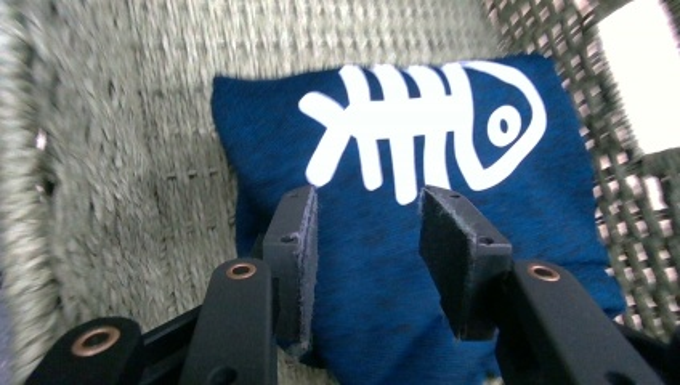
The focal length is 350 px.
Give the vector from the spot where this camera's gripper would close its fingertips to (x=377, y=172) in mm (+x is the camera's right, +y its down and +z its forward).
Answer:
(7, -16, 40)

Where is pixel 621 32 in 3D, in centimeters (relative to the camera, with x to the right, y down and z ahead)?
(15.5, -8.8, 19.0)

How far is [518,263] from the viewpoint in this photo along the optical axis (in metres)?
0.071

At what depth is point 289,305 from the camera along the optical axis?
76 mm

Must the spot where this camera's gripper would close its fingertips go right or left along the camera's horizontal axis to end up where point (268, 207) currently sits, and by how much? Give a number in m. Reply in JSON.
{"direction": "left", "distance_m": 0.037}

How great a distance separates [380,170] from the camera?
15.4 cm

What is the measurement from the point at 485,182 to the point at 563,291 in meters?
0.120

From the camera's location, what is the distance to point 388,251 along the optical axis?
0.149 m

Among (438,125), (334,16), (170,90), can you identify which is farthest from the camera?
(334,16)

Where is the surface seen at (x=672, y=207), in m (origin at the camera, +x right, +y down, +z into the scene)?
(0.177, 0.008, 0.184)

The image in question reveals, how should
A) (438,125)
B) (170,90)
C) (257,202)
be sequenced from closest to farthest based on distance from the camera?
(257,202) < (438,125) < (170,90)

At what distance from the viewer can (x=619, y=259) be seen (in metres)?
0.211

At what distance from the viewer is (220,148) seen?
19.1 cm

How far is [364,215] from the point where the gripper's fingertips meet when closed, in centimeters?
3.6

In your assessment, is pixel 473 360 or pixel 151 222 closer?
pixel 473 360

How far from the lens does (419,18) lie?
0.252 m

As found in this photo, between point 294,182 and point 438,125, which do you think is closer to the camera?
point 294,182

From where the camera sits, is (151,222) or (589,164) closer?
(151,222)

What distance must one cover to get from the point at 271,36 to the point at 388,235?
0.477 feet

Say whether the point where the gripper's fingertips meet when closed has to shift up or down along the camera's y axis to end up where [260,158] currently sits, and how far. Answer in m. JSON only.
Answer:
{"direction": "up", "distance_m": 0.022}

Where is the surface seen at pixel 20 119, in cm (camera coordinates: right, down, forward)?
(-6.0, -1.4, 6.5)

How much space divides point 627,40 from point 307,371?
0.246m

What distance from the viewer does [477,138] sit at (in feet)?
0.577

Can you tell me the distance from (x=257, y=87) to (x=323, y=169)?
0.046 m

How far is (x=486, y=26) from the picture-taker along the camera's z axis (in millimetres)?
269

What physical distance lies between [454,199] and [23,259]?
94mm

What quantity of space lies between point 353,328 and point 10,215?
0.370 feet
